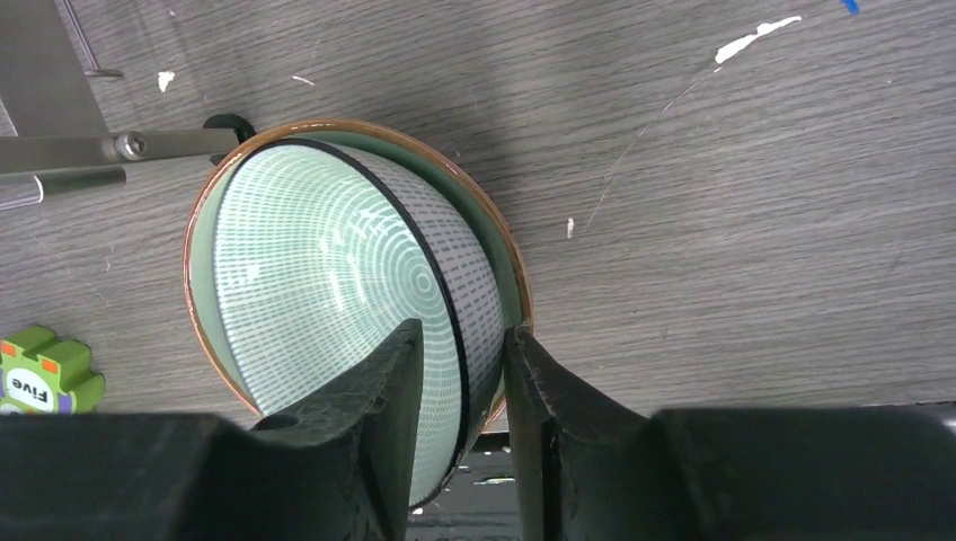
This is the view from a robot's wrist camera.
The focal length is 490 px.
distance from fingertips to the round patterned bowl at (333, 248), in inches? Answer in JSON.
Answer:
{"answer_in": 2.2}
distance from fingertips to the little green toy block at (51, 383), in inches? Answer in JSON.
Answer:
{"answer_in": 10.0}
